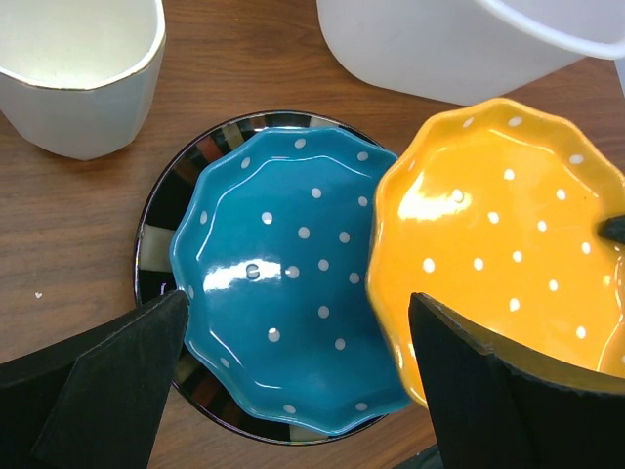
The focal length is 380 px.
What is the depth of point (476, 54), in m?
0.294
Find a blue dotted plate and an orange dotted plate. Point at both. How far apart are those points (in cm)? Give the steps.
Blue dotted plate: pixel (270, 248), depth ≈ 24.5 cm
Orange dotted plate: pixel (493, 204), depth ≈ 22.7 cm
Offset across the image ≈ 13.9 cm
Depth offset = 24.5 - 22.7 = 1.8 cm
Straight-line distance = √(offset across the image² + depth offset²) = √(13.9² + 1.8²) = 14.0 cm
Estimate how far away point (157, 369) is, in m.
0.119
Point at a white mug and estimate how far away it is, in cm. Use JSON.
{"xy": [81, 61], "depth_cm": 23.4}
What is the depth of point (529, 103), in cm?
48.5
